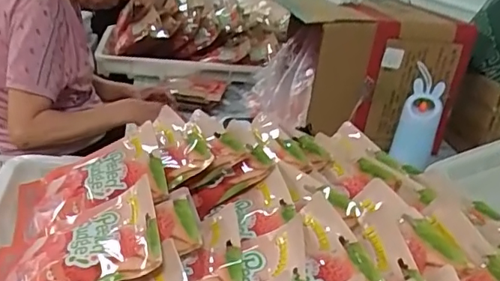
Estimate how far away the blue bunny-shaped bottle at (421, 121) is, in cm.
107.0
